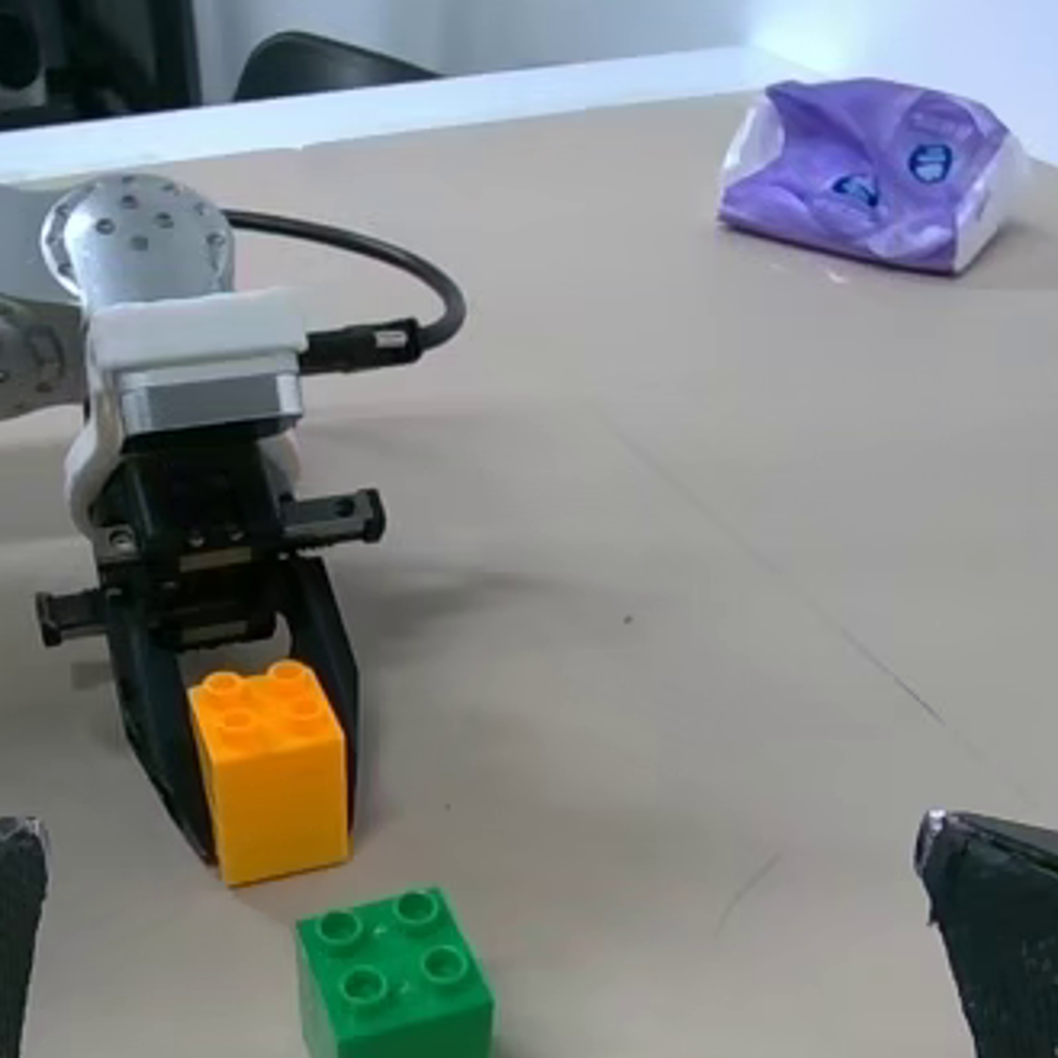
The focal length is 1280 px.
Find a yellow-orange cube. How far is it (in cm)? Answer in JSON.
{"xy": [268, 734], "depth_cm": 28.1}
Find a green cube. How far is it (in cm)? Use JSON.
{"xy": [397, 1001], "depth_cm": 22.8}
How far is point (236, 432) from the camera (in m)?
0.301
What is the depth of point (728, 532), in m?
0.427
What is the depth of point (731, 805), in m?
0.323
